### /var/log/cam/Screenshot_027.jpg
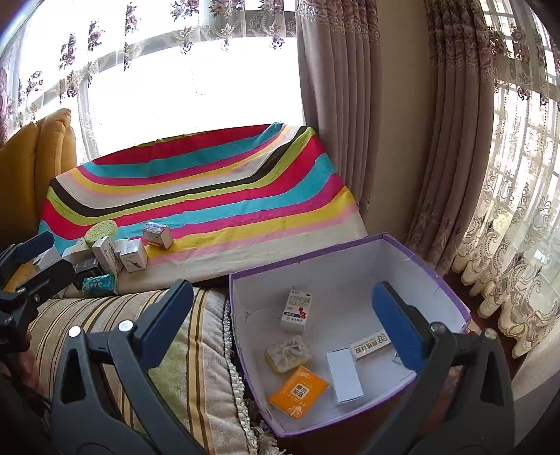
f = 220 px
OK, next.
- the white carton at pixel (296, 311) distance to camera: 325 mm
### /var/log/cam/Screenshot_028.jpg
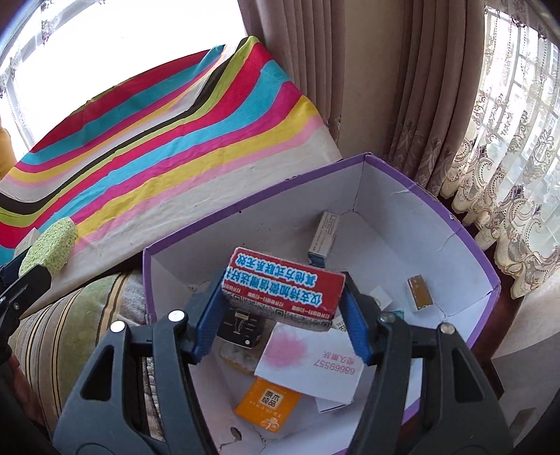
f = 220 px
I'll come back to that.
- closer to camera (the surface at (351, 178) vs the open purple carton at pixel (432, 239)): the open purple carton at pixel (432, 239)
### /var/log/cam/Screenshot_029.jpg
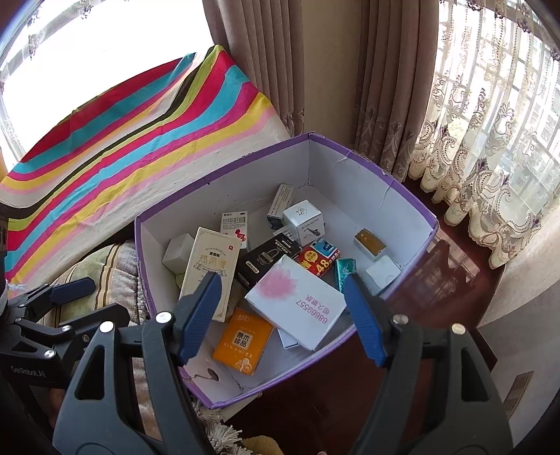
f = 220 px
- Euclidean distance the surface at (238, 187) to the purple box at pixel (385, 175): 209 mm
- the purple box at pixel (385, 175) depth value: 256 mm
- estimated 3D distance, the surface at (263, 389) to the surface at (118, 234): 262 mm
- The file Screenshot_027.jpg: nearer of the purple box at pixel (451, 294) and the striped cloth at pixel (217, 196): the purple box
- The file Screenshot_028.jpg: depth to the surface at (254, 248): 278 mm
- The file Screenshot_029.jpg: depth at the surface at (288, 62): 556 mm
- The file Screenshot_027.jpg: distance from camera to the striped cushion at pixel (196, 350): 169 mm
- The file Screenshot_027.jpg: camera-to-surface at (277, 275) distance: 336 mm
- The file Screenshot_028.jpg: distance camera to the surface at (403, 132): 737 mm
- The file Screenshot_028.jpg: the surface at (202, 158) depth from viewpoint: 290 mm
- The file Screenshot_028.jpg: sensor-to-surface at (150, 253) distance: 188 mm
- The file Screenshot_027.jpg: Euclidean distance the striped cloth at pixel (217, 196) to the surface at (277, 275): 306 mm
